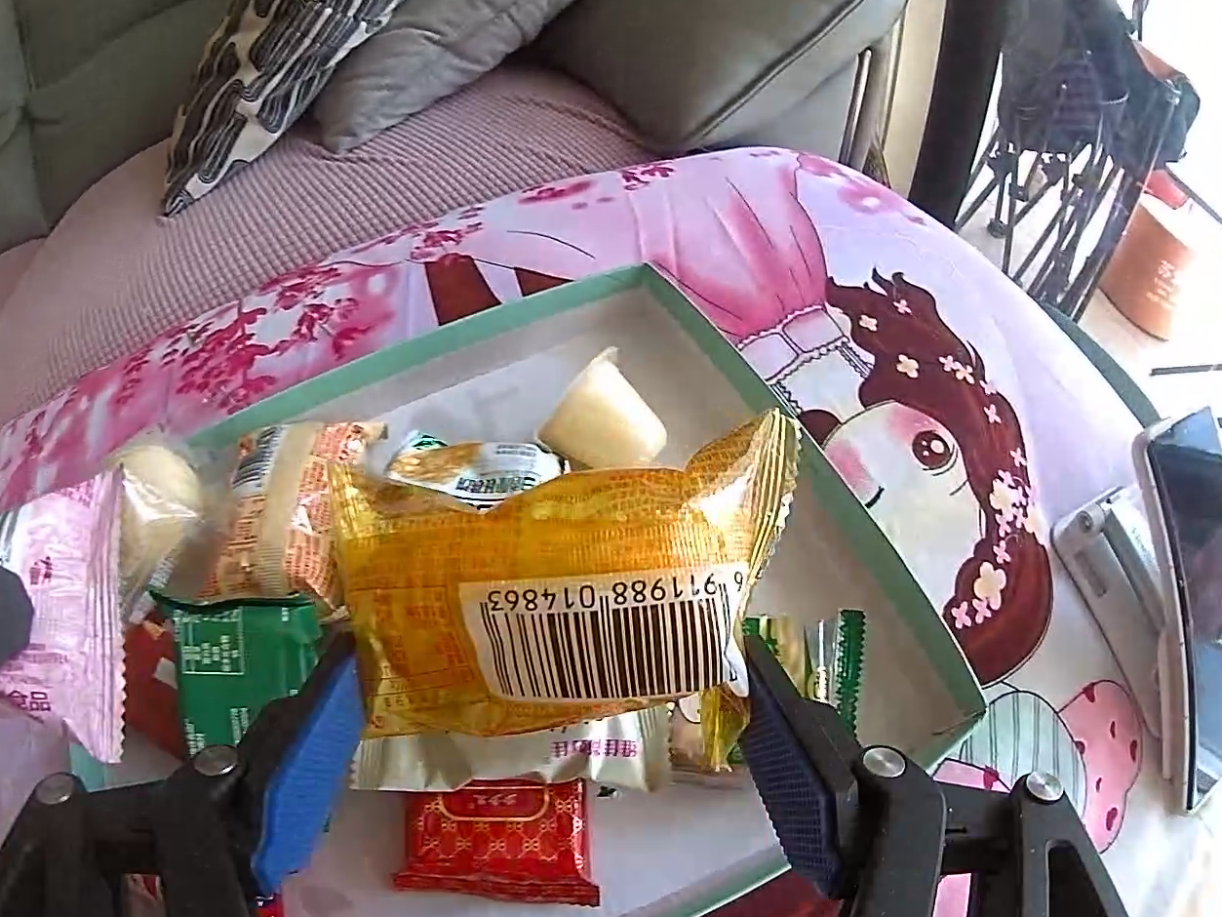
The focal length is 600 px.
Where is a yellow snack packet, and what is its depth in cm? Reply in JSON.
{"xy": [599, 591], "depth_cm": 9.6}
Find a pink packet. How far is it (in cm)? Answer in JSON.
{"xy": [57, 542], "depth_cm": 9.2}
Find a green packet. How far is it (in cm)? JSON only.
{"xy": [247, 657], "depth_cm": 13.5}
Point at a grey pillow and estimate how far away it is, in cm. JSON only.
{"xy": [382, 80], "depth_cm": 38.6}
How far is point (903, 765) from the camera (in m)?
0.07
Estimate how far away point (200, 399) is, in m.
0.28
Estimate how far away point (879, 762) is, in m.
0.07
